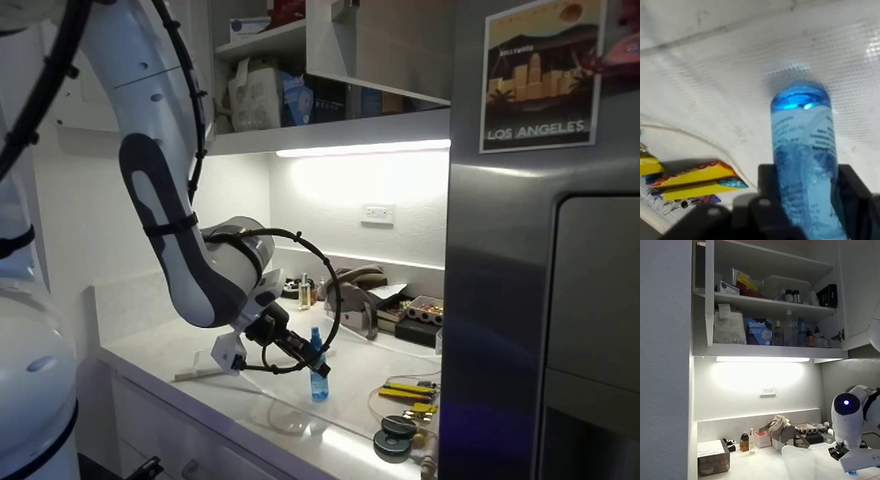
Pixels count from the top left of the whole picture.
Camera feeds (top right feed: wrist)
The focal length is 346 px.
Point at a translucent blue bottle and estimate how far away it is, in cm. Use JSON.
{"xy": [802, 128], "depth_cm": 15.1}
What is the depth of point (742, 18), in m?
0.145
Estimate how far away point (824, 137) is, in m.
0.150
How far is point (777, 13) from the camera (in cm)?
13.9
